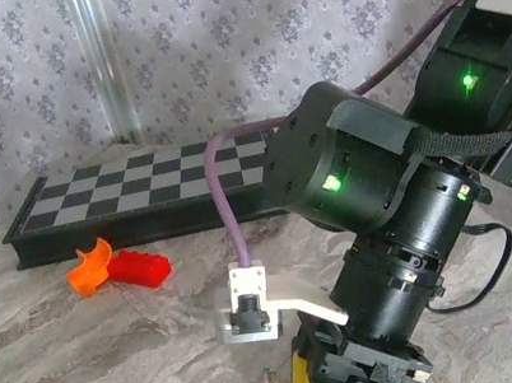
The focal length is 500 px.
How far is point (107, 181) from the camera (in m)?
0.681
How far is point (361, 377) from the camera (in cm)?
28.8
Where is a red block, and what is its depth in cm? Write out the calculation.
Location: (131, 267)
Edges: (136, 284), (142, 252)
Span in the image = √((142 − 136)² + (284 − 252)²) = 33 px
Physical span ≈ 3.7 cm
Depth = focal length × physical span / span in the image = 500 × 3.7 / 33 = 56.1 cm
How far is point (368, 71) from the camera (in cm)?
73.2
